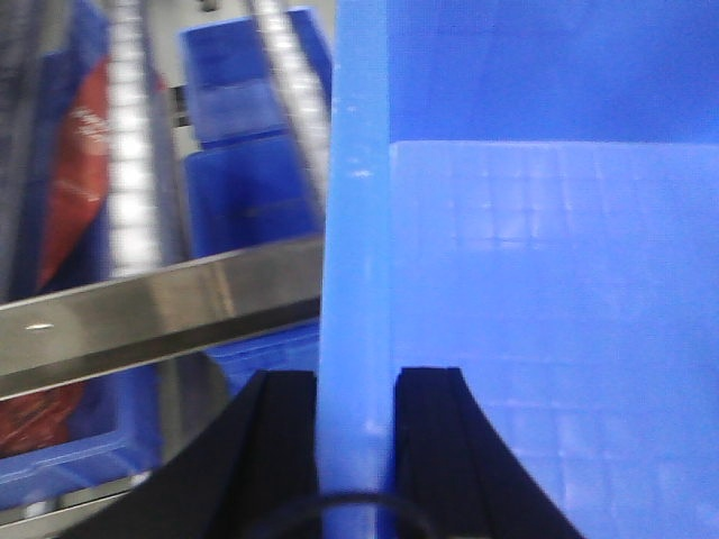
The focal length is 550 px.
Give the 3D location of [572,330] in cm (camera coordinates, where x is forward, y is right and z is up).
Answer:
(27.5, 11.1, -4.2)

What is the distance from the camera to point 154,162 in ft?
1.570

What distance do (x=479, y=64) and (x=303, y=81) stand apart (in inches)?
12.20

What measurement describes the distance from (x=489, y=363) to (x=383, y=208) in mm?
187

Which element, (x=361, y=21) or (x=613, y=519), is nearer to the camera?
(x=361, y=21)

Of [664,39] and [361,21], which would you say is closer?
[361,21]

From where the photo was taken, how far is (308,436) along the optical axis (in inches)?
3.65

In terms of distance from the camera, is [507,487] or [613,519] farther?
[613,519]

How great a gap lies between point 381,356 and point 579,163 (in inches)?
10.29

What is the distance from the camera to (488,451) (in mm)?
85

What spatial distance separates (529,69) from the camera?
282mm

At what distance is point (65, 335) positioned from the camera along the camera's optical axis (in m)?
0.381

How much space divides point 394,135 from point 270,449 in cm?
26.5

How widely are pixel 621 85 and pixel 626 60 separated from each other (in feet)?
0.042

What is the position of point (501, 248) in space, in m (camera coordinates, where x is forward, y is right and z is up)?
(0.300, 0.083, -0.002)

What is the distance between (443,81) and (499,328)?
5.20 inches

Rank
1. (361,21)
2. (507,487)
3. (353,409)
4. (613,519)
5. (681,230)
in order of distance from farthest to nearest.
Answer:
(681,230)
(613,519)
(361,21)
(353,409)
(507,487)

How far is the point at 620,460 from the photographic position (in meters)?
0.252

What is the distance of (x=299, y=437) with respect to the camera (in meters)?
0.092

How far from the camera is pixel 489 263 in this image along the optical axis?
29.7cm

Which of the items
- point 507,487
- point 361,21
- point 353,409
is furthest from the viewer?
point 361,21

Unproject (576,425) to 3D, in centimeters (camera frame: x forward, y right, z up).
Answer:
(26.2, 10.7, -8.5)

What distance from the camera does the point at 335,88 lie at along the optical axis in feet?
0.450
